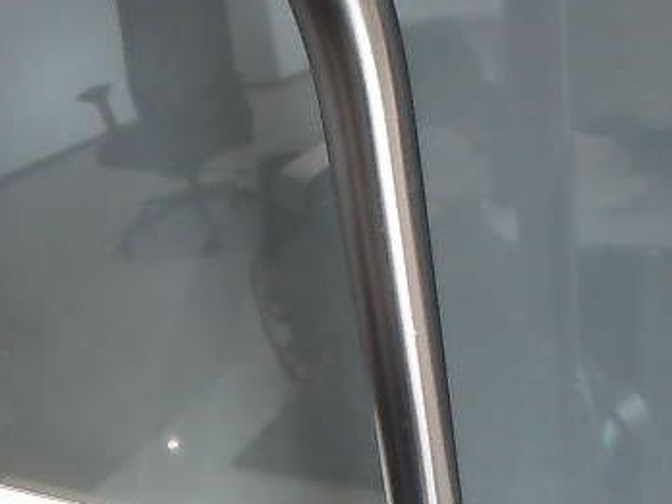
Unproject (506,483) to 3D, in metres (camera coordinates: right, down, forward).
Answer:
(0.069, 0.093, 0.345)

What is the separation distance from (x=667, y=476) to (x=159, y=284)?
0.727 feet

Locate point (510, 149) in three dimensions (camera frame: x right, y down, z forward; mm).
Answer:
(58, -34, 291)

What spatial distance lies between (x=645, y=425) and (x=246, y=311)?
0.17m

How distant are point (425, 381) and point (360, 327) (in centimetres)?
2.6

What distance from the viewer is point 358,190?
0.24 meters

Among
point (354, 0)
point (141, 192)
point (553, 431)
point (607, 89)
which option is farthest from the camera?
point (141, 192)

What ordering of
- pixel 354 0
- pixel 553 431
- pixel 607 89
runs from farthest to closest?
pixel 553 431, pixel 607 89, pixel 354 0

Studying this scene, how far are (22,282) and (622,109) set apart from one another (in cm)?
29.2

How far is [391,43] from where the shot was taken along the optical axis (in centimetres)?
22.9

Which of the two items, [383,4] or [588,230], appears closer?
[383,4]

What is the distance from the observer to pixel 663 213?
0.28 metres

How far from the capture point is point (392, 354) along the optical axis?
0.842 feet

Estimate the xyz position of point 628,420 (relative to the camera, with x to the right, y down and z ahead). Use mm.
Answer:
(105, 60, 309)

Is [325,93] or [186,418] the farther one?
[186,418]

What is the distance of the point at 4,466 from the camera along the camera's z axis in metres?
0.51

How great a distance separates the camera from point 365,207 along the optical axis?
24.2 centimetres

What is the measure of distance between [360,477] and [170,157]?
157mm

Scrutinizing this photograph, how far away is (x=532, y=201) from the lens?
11.61 inches

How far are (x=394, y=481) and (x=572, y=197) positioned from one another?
0.11 m

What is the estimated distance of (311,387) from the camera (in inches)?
14.47

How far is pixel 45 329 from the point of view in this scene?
43.4 centimetres

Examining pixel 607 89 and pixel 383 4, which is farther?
pixel 607 89
